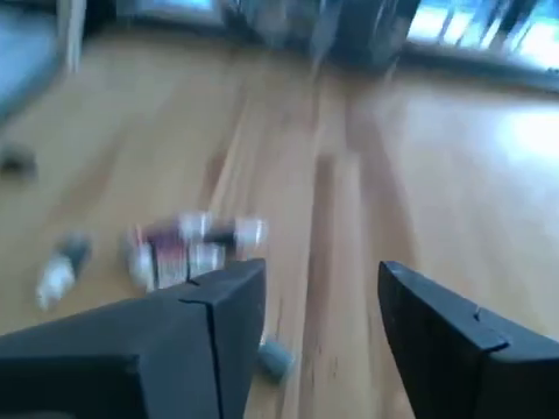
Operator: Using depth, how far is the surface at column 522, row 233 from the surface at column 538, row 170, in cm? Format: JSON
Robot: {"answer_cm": 12.2}
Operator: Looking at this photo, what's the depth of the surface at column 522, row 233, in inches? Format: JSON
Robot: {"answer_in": 13.6}
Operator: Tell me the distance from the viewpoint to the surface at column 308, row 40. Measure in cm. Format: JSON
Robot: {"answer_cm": 56.0}
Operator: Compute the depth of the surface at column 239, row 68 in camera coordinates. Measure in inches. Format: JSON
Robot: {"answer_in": 21.0}
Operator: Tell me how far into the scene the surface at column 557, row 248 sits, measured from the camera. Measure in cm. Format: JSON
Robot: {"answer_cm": 33.5}
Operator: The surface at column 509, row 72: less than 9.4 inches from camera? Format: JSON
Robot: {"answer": false}
